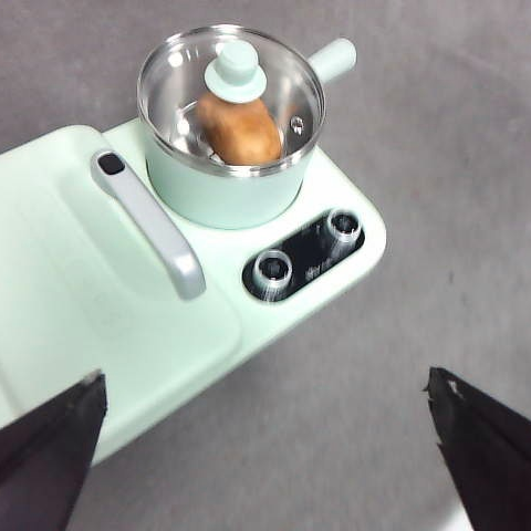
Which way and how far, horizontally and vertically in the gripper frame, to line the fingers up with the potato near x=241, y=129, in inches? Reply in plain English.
In the gripper's own frame, pointing the fingers straight at the potato near x=241, y=129 calls for a shift of 0.9 in to the left and 1.2 in up.
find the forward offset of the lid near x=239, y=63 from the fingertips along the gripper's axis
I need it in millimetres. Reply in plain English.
The approach-axis offset between the TCP and the lid near x=239, y=63 is 304 mm.
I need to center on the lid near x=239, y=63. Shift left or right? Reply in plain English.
To center on the lid near x=239, y=63, the arm must translate left.
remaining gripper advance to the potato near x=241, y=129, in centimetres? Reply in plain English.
For the fingertips to be even with the potato near x=241, y=129, the arm must advance 32.1 cm.
